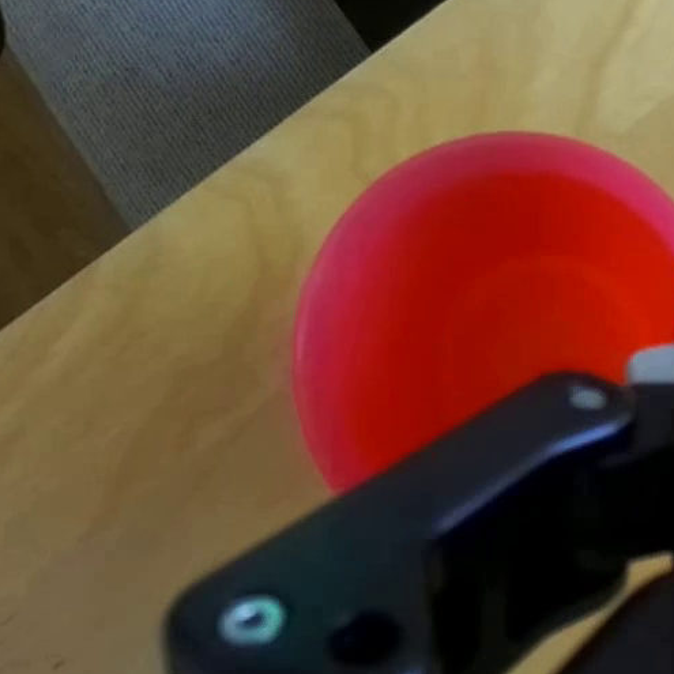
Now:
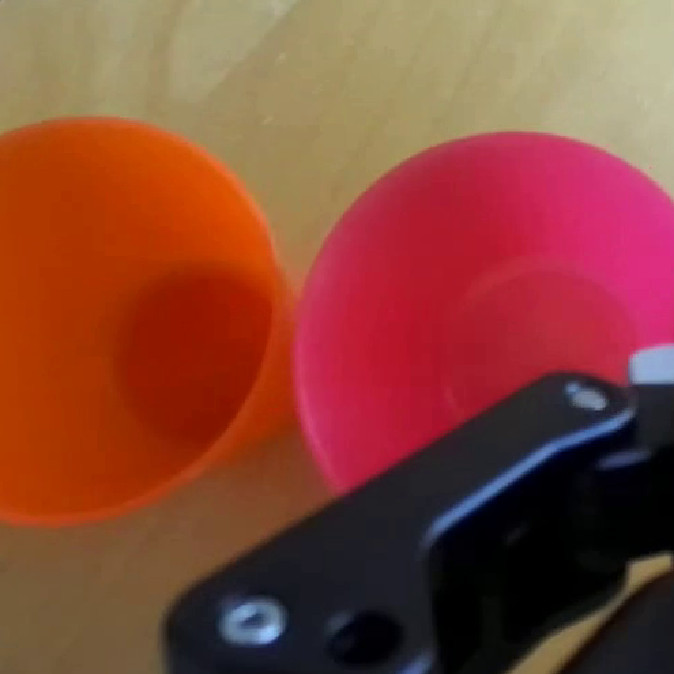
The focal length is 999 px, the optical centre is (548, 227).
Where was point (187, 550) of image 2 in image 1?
hidden
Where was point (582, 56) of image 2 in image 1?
out of view
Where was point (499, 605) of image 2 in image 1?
on the gripper
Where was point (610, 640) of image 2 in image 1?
on the gripper
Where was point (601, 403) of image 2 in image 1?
on the gripper
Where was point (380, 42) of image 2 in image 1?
out of view
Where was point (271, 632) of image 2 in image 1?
on the gripper
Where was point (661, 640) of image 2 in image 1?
on the gripper
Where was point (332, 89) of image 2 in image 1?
out of view
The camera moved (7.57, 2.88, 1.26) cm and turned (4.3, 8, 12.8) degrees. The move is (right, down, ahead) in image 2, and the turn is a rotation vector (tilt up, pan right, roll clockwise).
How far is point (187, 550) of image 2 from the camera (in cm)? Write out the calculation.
Same point in image 1: hidden, so can't triangulate
Estimated depth ≈ 25.8 cm
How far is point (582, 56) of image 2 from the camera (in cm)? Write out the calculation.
Same point in image 1: out of view, so can't triangulate
Estimated depth ≈ 28.9 cm
